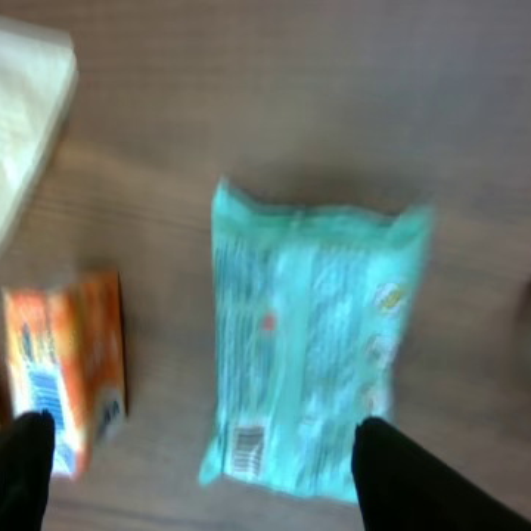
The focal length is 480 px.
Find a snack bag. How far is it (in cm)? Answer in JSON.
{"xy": [65, 323], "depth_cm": 17.6}
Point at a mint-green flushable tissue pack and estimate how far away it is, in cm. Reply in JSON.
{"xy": [317, 266], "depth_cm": 17.0}
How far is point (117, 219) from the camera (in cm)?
21.6
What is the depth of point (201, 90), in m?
0.199
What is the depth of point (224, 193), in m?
0.203
